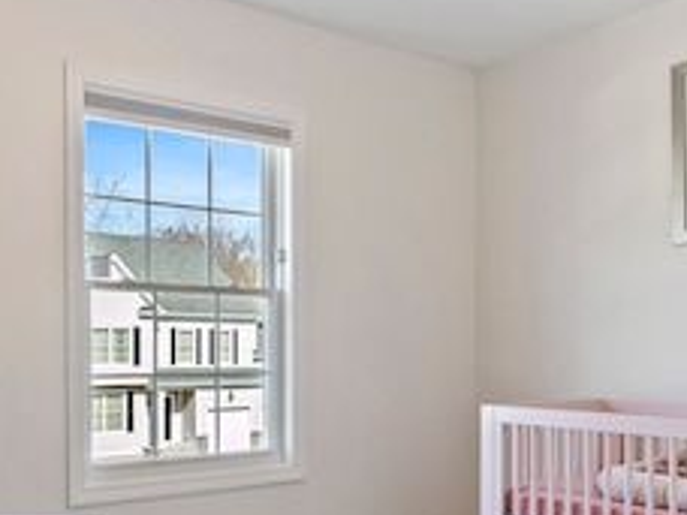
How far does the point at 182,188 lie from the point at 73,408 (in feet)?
3.08

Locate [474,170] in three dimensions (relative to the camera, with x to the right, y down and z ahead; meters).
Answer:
(0.59, -0.39, 4.14)

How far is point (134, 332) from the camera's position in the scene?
3056 millimetres

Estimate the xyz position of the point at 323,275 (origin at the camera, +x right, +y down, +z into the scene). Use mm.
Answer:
(-93, 87, 3530)

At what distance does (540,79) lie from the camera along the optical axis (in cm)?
390

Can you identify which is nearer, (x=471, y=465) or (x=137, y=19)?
(x=137, y=19)

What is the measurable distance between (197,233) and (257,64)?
0.70 m

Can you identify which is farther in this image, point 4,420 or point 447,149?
point 447,149

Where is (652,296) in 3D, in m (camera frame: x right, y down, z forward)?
(1.17, 0.17, 3.40)

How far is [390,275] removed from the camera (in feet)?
12.3

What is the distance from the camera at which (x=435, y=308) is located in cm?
391

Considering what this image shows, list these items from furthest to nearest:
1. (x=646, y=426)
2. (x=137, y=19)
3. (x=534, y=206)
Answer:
1. (x=534, y=206)
2. (x=137, y=19)
3. (x=646, y=426)

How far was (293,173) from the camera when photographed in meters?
3.46

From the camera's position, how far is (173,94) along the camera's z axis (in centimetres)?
313

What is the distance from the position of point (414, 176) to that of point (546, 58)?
2.42 ft

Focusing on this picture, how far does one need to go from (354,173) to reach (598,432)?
4.95ft

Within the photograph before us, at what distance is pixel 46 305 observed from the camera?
2749 millimetres

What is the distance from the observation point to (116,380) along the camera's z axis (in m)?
2.98

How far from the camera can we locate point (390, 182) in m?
3.80

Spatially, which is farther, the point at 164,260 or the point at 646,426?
the point at 164,260

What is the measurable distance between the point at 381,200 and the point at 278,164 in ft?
1.68

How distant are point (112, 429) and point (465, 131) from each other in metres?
2.16

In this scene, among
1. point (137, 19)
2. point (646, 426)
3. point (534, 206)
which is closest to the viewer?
point (646, 426)
